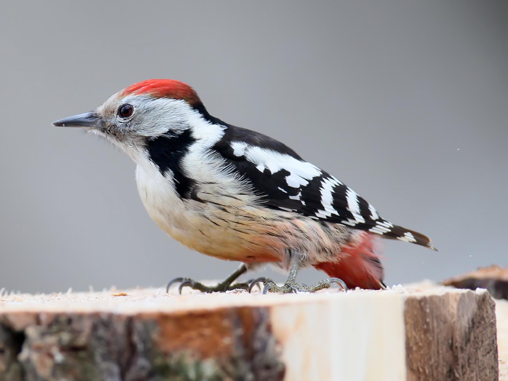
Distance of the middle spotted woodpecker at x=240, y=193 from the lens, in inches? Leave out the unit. 14.9
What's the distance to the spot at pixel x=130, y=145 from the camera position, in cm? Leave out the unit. 41.1
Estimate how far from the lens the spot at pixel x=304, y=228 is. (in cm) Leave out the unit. 38.2
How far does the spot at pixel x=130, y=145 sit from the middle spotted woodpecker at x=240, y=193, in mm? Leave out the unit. 63
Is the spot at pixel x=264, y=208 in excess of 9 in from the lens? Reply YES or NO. YES
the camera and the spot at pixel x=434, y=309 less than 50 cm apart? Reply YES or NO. YES
